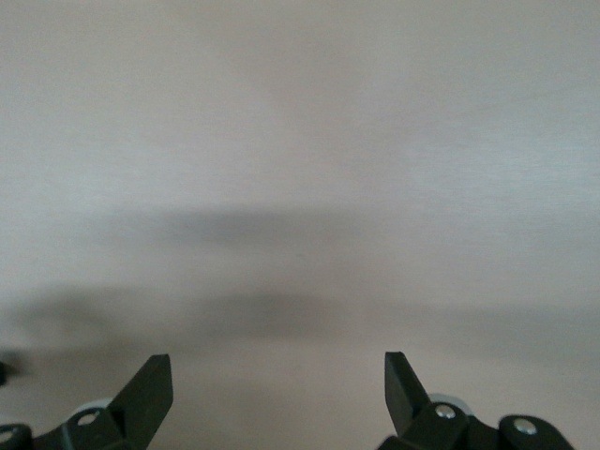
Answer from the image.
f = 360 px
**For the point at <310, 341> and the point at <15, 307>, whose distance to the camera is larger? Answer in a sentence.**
Comparing the point at <15, 307> and the point at <310, 341>, the more distant object is the point at <15, 307>.

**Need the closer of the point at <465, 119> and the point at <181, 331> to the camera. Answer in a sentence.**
Between the point at <465, 119> and the point at <181, 331>, the lens is nearest to the point at <465, 119>.

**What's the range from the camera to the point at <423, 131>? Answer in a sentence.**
The range from the camera to the point at <423, 131> is 10.5 in.

